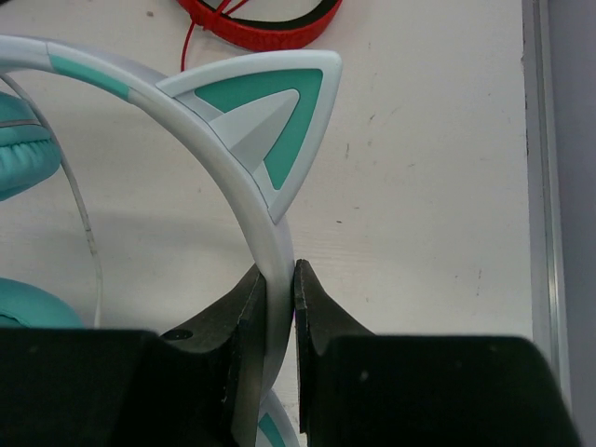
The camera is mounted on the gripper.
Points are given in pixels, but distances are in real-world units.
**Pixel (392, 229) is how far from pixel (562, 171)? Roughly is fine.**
215 millimeters

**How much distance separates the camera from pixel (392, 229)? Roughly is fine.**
338 millimeters

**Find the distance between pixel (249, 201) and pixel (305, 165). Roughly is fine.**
20 millimeters

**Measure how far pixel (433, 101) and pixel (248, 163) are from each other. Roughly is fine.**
318 millimeters

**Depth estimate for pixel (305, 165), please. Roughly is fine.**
110 millimeters

